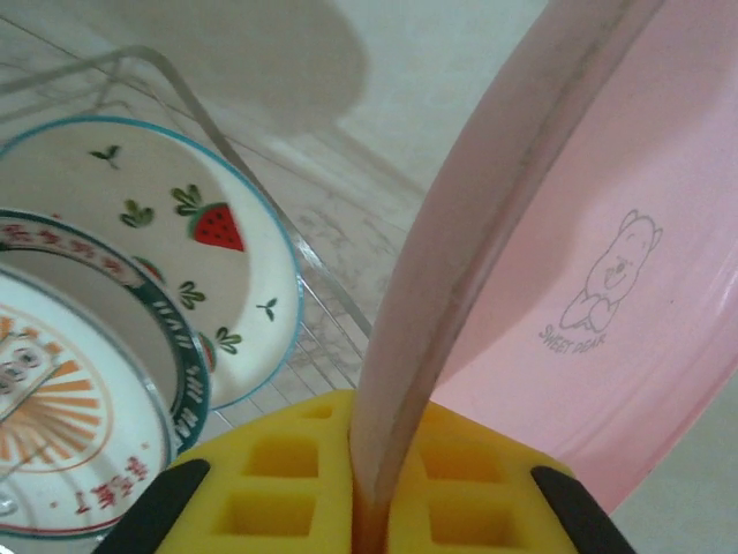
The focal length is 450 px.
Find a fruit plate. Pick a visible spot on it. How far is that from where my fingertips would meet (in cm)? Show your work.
Where the fingertips would meet: pixel (371, 415), depth ≈ 9.5 cm
Fruit plate: pixel (129, 179), depth ≈ 25.8 cm
Forward = object depth − fingertip depth = 25.8 − 9.5 = 16.3 cm
Right of the fingertips ≈ -13.8 cm
Down from the fingertips ≈ -8.5 cm
Distance = √(forward² + right² + down²) = √(16.3² + (-13.8)² + (-8.5)²) = 23.0 cm
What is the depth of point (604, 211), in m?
0.111
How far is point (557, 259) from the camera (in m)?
0.111
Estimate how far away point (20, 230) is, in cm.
20.5
